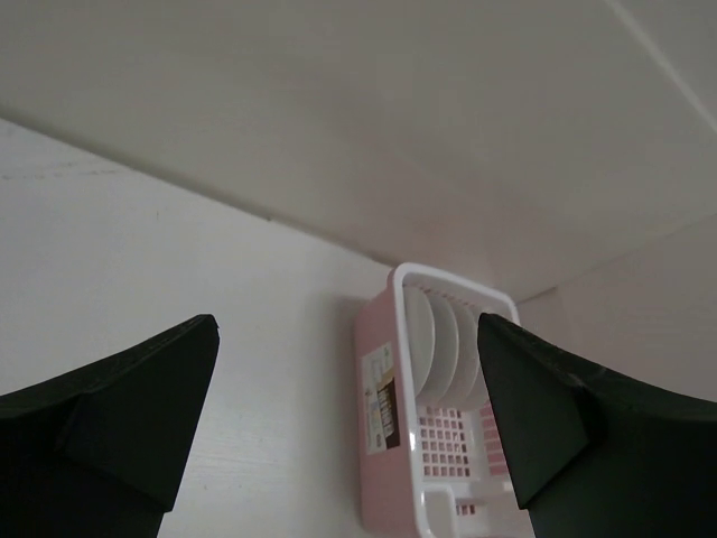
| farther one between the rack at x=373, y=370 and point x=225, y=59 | rack at x=373, y=370 |
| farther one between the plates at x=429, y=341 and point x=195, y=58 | plates at x=429, y=341 |
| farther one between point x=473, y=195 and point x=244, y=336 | point x=473, y=195 |
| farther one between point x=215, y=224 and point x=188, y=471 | point x=215, y=224 |
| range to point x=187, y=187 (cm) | 68 |
